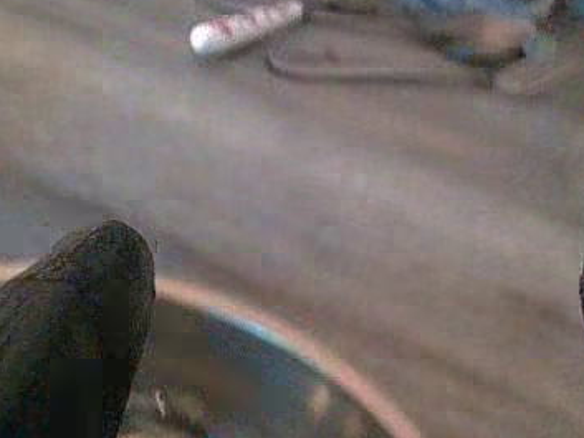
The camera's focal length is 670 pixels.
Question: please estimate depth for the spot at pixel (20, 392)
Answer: 2.5 inches

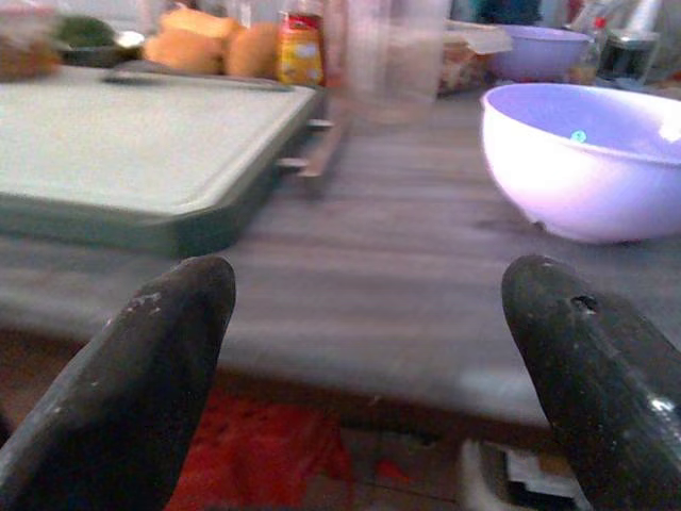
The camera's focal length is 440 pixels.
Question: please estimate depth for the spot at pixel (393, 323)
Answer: 6.6 inches

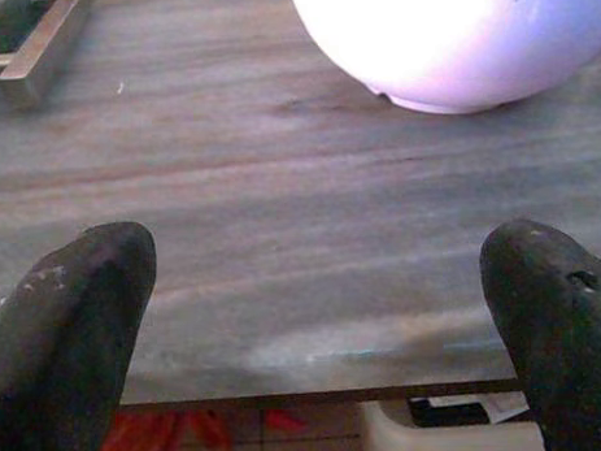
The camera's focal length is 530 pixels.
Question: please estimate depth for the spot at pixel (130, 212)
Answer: 6.5 inches

